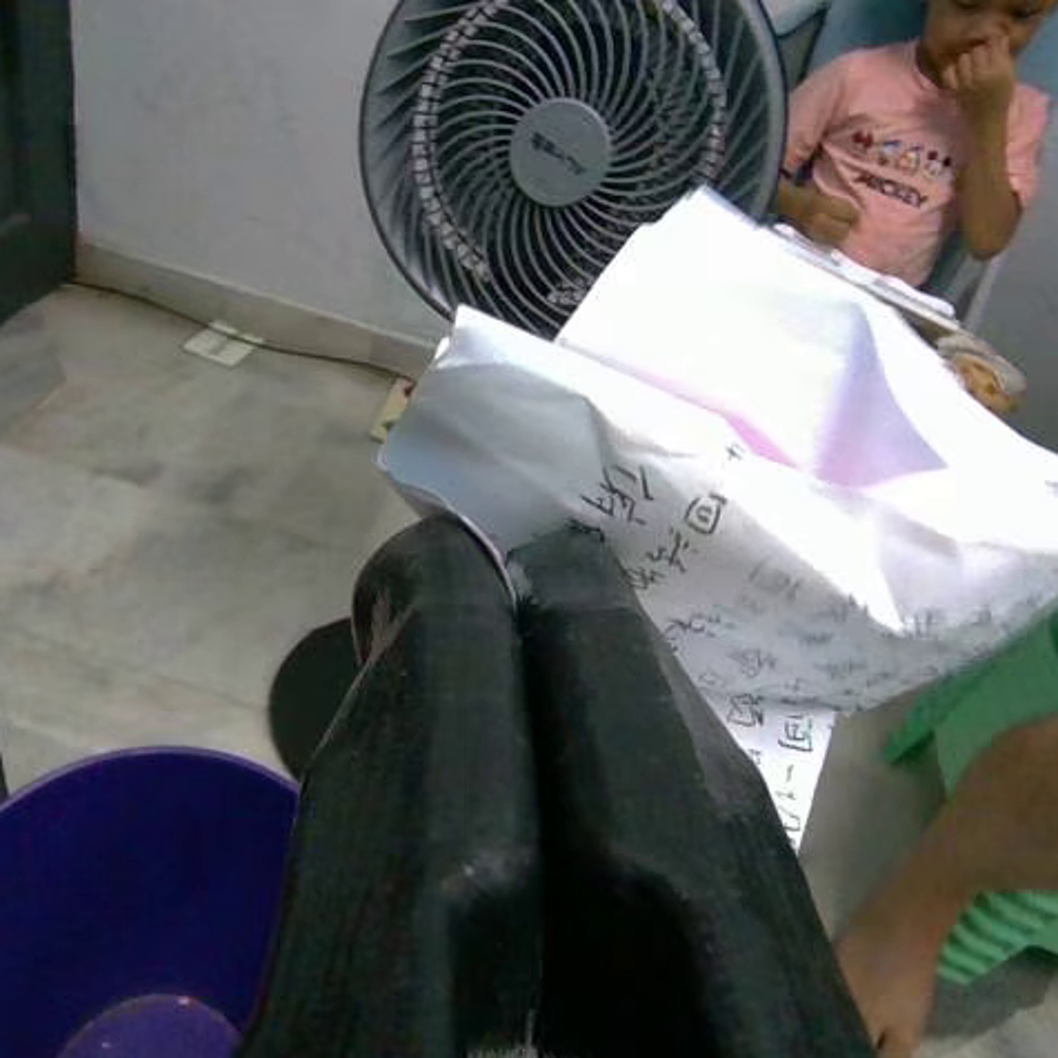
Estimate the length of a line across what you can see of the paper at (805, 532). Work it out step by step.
Actual size ≈ 5.5 cm
Opposite edges: (570, 325), (957, 666)
Size in pixels = √((957 - 570)² + (666 - 325)²) = 516 px
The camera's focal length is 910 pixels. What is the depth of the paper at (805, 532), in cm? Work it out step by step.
Distance from the camera = focal length · actual size / size in pixels = 910 · 5.5 / 516 = 9.7 cm
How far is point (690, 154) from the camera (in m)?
0.53
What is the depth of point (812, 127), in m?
1.07
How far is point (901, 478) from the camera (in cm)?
9.3
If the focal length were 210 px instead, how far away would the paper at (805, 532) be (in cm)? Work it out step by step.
Distance from the camera = focal length · actual size / size in pixels = 210 · 5.5 / 516 = 2.2 cm
